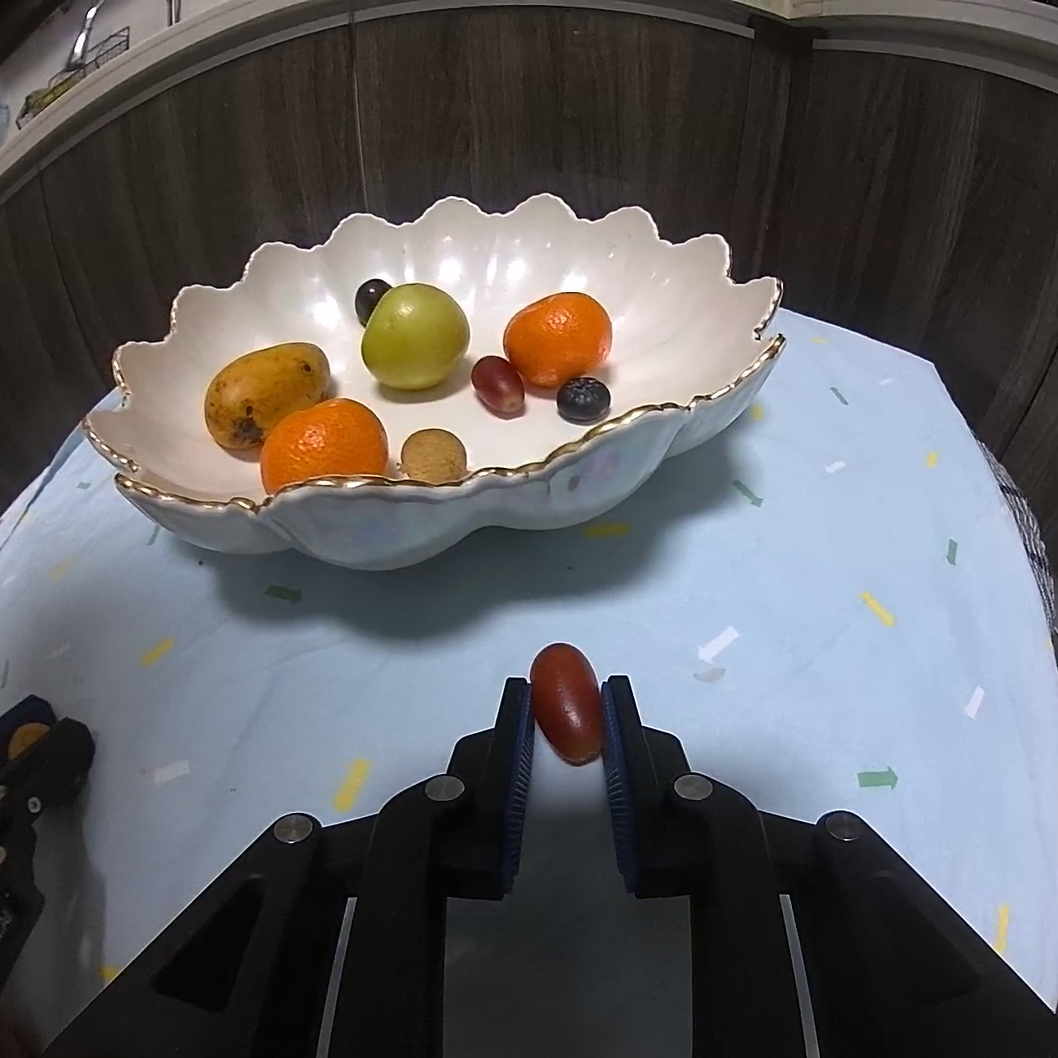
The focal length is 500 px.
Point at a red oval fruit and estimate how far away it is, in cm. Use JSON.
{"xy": [564, 696], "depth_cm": 11.4}
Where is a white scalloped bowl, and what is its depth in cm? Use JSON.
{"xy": [690, 358], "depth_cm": 19.2}
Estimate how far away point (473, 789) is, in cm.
7.6
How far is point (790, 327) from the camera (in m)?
0.29
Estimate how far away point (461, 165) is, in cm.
36.4
